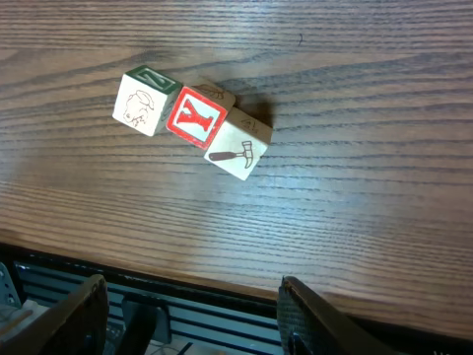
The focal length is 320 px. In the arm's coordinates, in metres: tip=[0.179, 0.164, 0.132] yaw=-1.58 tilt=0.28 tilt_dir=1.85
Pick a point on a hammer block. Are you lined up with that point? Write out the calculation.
Hammer block: at (240, 142)
Going straight down, the gripper lands at: (242, 146)
Error right in the image ~ -0.001 m
Error up in the image ~ 0.002 m
Image right, in the arm's axes = (cos(yaw), sin(yaw)) = (cos(-1.58), sin(-1.58)) = (-0.009, -1.000)
Image up, in the arm's axes = (-sin(yaw), cos(yaw)) = (1.000, -0.009)
Move = error right * image right + error up * image up = -0.001 * (-0.009, -1.000) + 0.002 * (1.000, -0.009) = (0.002, 0.001) m
Goal = tip + move = (0.179, 0.164) + (0.002, 0.001) = (0.181, 0.165) m
Distance to move = sqrt(0.002**2 + 0.001**2) = 0.002 m
Lined up (within 0.02 m)? 0.002 < 0.02, so yes
